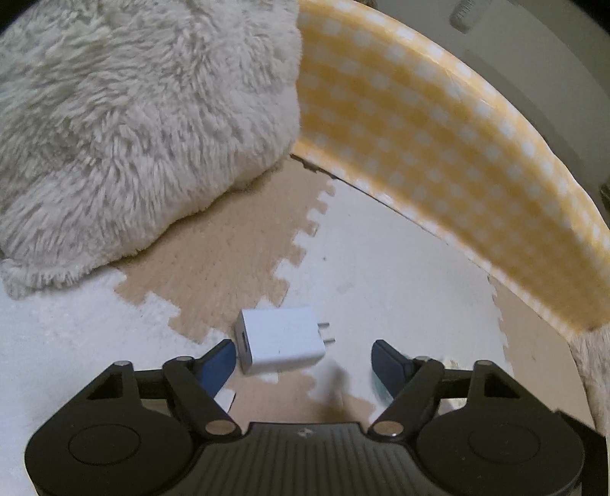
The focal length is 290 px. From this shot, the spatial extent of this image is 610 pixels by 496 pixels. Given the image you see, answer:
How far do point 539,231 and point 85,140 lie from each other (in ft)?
1.635

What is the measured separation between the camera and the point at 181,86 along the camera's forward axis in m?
0.129

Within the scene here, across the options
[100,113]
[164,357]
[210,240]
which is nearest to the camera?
[100,113]

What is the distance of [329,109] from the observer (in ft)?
1.052

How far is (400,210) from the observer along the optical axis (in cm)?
38.6

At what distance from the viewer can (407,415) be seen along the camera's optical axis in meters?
0.066

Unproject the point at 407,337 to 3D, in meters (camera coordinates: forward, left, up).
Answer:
(0.235, -0.091, -0.052)

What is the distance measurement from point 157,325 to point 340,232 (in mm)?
204

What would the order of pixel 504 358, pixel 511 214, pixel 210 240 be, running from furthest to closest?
pixel 511 214 → pixel 504 358 → pixel 210 240

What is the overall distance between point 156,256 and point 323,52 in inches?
11.51

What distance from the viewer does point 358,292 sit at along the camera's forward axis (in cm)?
24.7

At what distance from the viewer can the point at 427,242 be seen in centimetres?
36.7

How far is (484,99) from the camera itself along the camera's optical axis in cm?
23.2

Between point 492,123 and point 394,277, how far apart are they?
0.741 ft

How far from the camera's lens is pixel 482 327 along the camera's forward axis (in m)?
0.293

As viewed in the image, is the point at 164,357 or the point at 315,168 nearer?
the point at 164,357

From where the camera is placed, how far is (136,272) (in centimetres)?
17.4

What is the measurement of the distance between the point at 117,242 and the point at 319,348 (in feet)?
0.464

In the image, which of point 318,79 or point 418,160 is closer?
point 318,79

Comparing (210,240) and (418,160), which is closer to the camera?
(210,240)

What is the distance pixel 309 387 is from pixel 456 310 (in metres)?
0.212

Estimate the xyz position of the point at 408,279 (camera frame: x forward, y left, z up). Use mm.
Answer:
(290, -111, -2)

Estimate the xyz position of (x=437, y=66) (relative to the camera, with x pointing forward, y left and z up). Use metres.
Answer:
(0.228, -0.150, 0.238)
